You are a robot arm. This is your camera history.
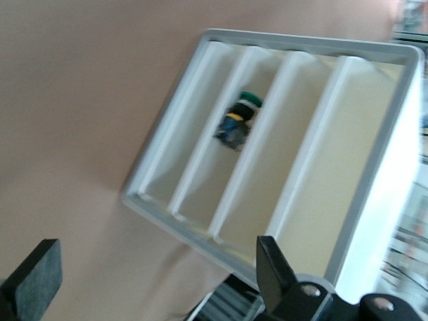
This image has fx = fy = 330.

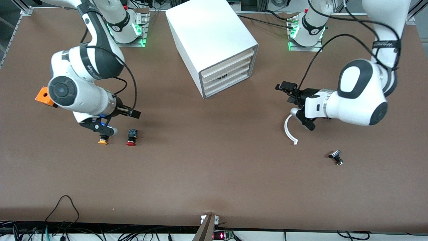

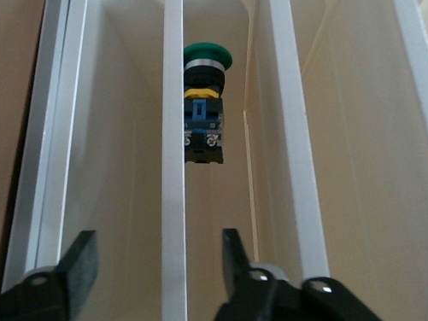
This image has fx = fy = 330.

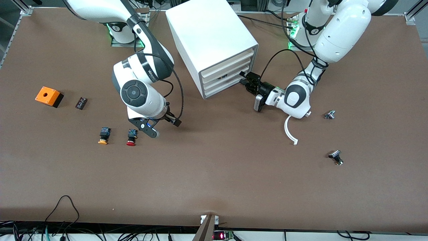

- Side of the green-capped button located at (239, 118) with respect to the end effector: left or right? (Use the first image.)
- Right.
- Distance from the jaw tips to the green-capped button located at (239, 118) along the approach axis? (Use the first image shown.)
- Approximately 11.1 inches.
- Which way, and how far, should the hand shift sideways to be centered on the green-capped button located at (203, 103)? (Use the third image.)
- 1.0 inches to the right.
